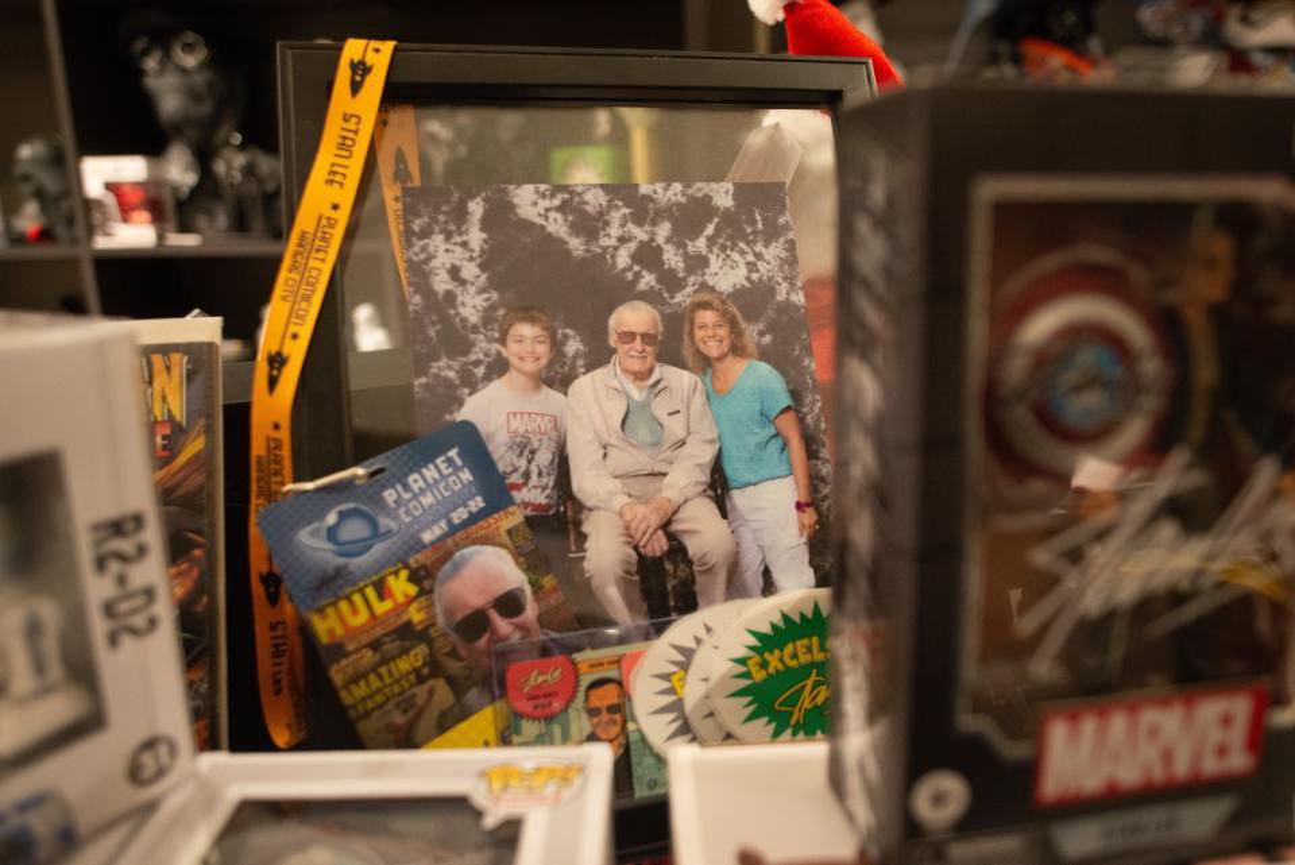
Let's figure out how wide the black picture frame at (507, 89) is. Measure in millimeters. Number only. 292
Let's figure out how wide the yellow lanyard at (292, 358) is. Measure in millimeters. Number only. 23
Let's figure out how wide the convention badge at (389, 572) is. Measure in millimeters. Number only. 116
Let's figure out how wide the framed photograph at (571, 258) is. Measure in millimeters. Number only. 371
